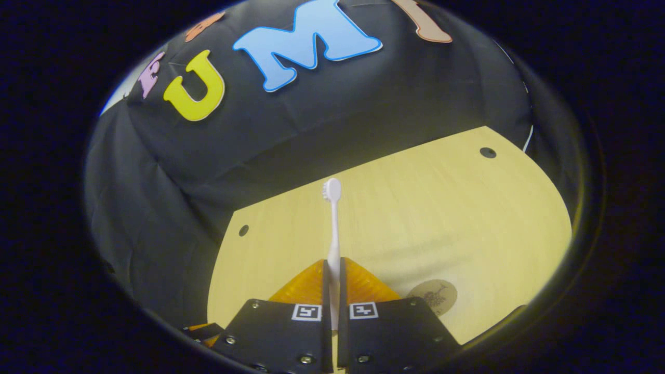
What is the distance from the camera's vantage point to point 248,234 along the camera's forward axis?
0.537 meters

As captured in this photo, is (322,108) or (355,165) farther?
(355,165)

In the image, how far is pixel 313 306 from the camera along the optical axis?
0.236 feet

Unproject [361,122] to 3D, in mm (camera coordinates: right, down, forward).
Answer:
(93, -244, 408)

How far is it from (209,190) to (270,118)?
50.3 cm

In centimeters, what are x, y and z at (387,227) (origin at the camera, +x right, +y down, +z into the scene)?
(11.9, 5.3, 32.0)

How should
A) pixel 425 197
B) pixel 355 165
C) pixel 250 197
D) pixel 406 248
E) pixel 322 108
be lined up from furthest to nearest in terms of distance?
pixel 250 197, pixel 355 165, pixel 322 108, pixel 425 197, pixel 406 248

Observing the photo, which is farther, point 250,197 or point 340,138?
point 250,197

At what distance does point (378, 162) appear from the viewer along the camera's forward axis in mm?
495

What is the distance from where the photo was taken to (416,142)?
0.443 meters

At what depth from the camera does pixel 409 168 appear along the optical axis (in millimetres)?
414

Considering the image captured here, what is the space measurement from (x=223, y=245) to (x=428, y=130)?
85.3 centimetres

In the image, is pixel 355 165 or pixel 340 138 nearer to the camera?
pixel 340 138

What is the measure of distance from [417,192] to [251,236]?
1.672ft

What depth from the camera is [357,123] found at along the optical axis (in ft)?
1.344

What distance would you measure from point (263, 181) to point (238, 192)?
161 millimetres

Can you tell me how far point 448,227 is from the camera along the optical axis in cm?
25.2

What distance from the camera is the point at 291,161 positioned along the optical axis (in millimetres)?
530

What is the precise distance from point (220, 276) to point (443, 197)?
2.252ft

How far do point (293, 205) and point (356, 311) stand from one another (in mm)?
486

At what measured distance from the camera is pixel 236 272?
0.424 m

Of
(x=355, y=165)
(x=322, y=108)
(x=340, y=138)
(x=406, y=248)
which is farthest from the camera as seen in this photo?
(x=355, y=165)

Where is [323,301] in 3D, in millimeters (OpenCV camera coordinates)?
(-2, 63, 83)
